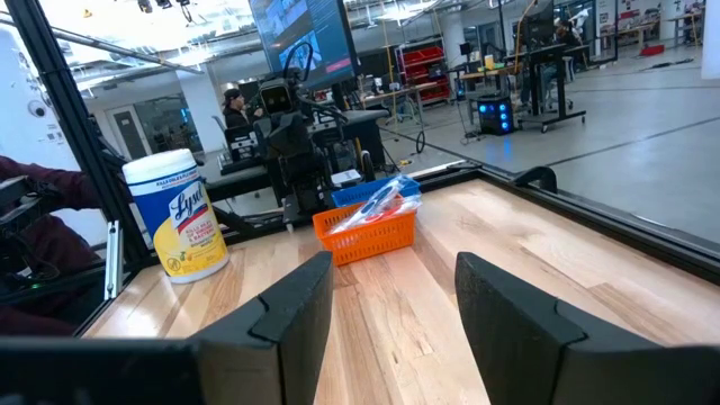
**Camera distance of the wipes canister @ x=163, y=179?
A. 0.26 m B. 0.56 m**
B.

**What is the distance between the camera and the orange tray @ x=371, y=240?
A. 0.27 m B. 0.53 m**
B.

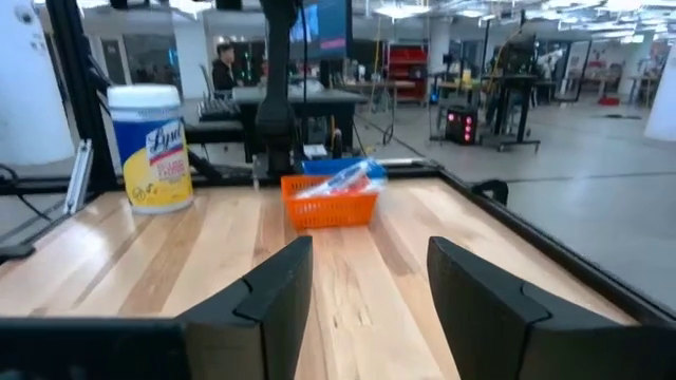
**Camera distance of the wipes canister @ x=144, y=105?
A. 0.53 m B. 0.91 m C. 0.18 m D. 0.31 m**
A.

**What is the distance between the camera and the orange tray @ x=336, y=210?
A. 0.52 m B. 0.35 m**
A.

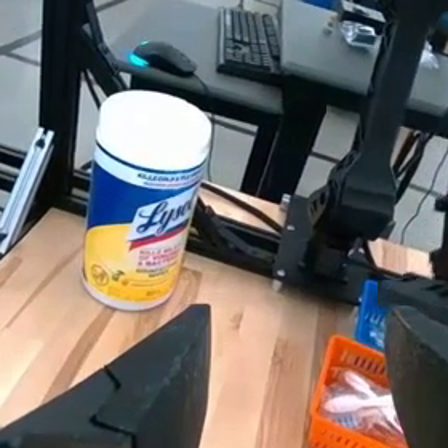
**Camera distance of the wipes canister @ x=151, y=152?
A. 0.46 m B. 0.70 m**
A.

